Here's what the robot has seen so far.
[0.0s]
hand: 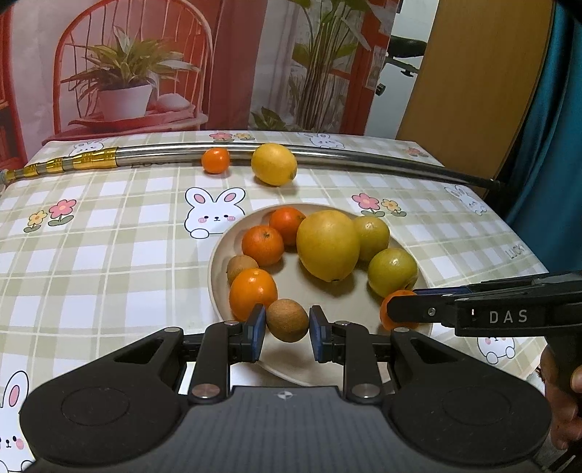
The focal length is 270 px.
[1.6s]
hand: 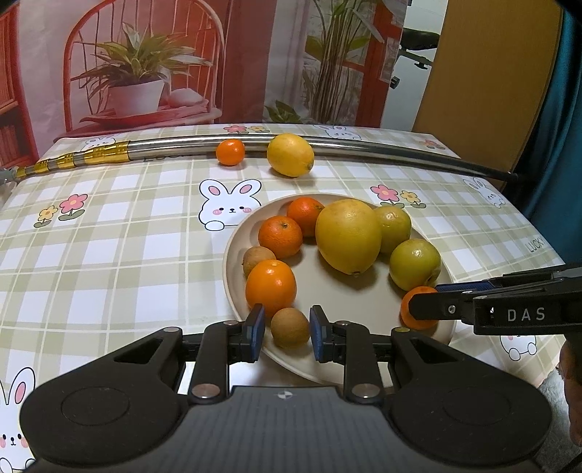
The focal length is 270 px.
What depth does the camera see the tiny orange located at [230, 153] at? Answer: Roughly 309mm
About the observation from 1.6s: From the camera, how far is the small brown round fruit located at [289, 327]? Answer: Roughly 139mm
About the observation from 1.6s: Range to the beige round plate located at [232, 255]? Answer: Roughly 196mm
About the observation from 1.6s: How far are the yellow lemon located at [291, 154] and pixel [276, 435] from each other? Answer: Roughly 284mm
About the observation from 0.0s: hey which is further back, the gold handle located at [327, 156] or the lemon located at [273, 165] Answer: The gold handle
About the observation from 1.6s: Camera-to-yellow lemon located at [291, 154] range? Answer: Roughly 293mm
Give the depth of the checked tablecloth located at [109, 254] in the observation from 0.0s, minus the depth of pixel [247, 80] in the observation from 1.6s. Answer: -335mm
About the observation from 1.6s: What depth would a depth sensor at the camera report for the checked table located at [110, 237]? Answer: Roughly 218mm
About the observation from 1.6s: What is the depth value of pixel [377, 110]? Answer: Roughly 696mm
